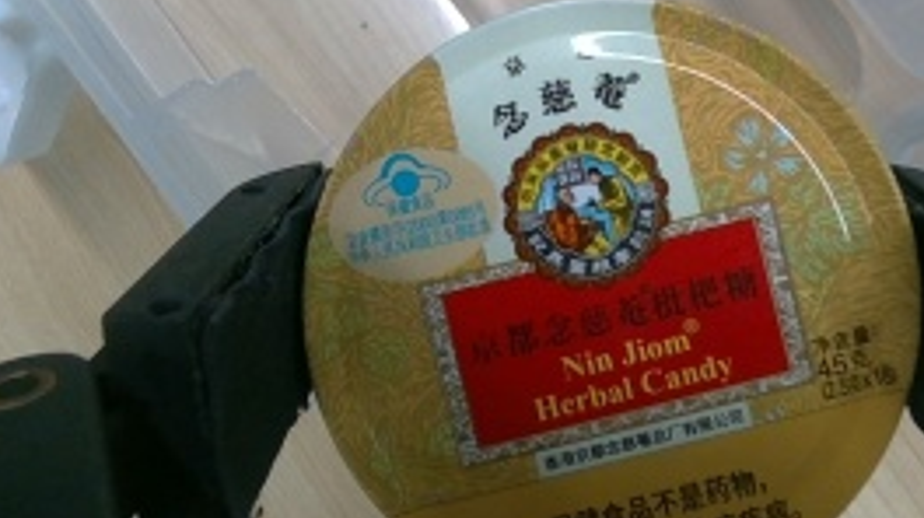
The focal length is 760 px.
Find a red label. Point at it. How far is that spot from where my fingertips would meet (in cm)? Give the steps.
Where the fingertips would meet: pixel (594, 205), depth ≈ 11.2 cm
Red label: pixel (575, 355), depth ≈ 8.0 cm
Forward = object depth - fingertip depth = 8.0 - 11.2 = -3.2 cm
Right of the fingertips ≈ -0.4 cm
Down from the fingertips ≈ 1.4 cm
Total distance = sqrt(forward^2 + right^2 + down^2) = sqrt((-3.2)^2 + (-0.4)^2 + 1.4^2) = 3.5 cm
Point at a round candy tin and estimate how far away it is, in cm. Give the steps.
Position in the image: (610, 292)
Opposite edges: (306, 288), (915, 288)
Apparent size = 915 - 306 = 609 px
Real size ≈ 6.6 cm
Depth = focal length * real size / apparent size = 760 * 6.6 / 609 = 8.2 cm
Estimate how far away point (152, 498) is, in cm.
6.8
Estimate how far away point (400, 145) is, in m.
0.080
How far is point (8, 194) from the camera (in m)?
0.219
